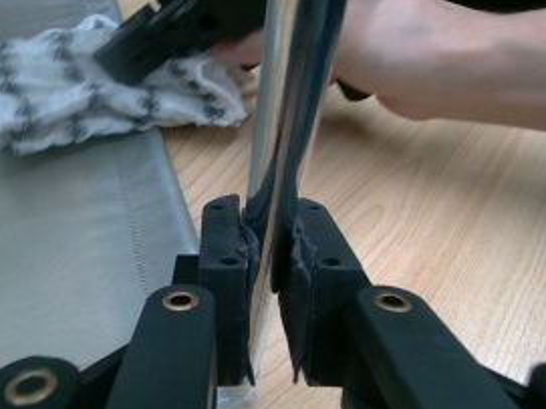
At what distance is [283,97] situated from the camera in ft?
0.25

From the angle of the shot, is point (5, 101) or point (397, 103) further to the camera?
point (397, 103)

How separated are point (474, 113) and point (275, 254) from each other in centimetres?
17.9

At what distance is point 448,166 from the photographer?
0.27 m

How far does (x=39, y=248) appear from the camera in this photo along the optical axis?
0.19 m

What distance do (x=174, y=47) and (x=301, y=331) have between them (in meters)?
0.17

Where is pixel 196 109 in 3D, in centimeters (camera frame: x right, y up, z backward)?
(-4.1, 5.1, -23.0)

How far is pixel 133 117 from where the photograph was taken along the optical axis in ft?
0.76

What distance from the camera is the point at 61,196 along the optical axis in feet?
0.69

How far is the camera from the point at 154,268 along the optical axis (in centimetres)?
19.2

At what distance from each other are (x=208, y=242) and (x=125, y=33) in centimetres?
17.0

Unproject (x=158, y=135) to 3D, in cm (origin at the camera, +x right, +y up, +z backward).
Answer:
(-6.8, 4.0, -25.0)

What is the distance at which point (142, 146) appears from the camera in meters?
0.24

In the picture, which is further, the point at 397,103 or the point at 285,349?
the point at 397,103

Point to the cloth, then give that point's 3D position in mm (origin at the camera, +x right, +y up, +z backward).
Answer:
(73, 91), at (-102, 58, -212)

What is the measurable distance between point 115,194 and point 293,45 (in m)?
0.17

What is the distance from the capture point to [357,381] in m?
0.07

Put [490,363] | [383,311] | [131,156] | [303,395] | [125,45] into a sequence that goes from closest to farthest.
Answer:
[383,311] → [303,395] → [490,363] → [125,45] → [131,156]
